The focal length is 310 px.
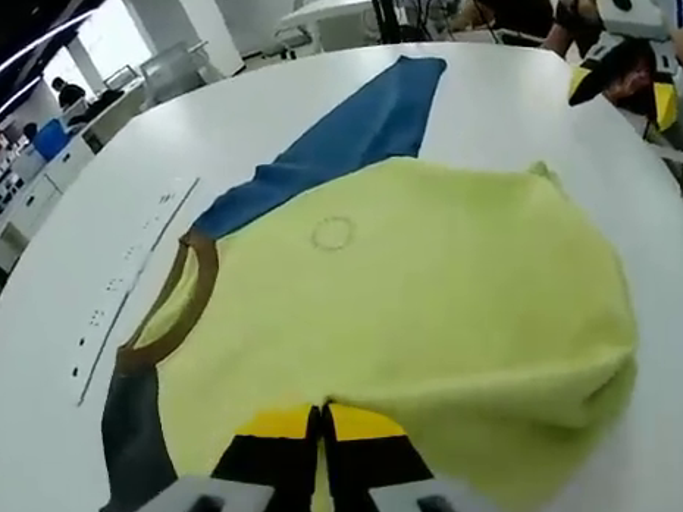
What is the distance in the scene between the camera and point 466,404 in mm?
120

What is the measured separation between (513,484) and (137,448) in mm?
221

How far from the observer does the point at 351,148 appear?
0.954 feet

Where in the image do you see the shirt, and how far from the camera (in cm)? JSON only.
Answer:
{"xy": [422, 313], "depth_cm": 16.6}

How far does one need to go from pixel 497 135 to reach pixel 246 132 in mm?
312

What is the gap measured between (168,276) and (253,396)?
146 mm

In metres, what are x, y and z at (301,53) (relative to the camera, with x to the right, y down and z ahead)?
(-0.311, -1.797, 2.300)

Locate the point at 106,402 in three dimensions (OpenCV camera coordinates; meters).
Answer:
(-0.177, 0.110, 0.164)

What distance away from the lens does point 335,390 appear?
15.0 cm

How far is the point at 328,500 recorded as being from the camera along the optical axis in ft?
0.377

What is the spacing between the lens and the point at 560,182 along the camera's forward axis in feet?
0.695

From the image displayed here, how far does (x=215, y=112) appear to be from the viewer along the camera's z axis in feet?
1.607

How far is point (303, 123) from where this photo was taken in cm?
35.6

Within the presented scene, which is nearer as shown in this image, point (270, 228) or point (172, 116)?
point (270, 228)

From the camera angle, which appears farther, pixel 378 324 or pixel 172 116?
pixel 172 116

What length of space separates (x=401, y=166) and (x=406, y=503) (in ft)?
0.771

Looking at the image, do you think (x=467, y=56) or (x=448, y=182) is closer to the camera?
(x=448, y=182)

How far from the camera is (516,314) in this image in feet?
0.480
